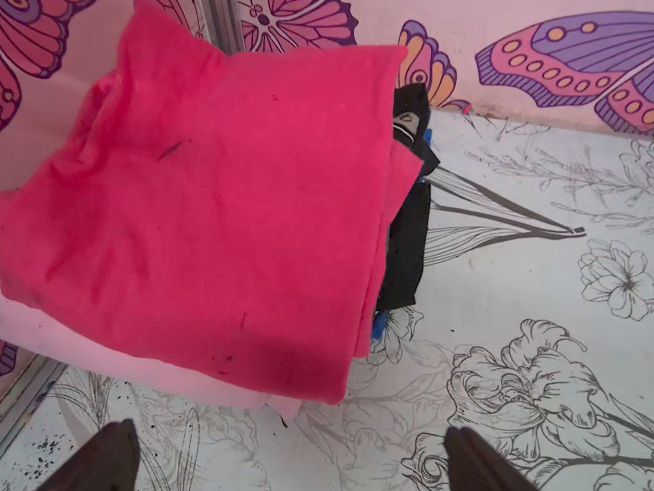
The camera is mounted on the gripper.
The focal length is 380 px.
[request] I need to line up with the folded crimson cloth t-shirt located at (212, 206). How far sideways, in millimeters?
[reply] 47 mm left
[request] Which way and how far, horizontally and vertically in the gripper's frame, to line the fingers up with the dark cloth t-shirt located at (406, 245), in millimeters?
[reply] 84 mm right, 45 mm down
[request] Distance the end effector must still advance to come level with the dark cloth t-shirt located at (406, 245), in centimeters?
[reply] 18.1 cm
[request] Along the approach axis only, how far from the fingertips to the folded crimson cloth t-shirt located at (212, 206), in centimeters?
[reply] 14.4 cm
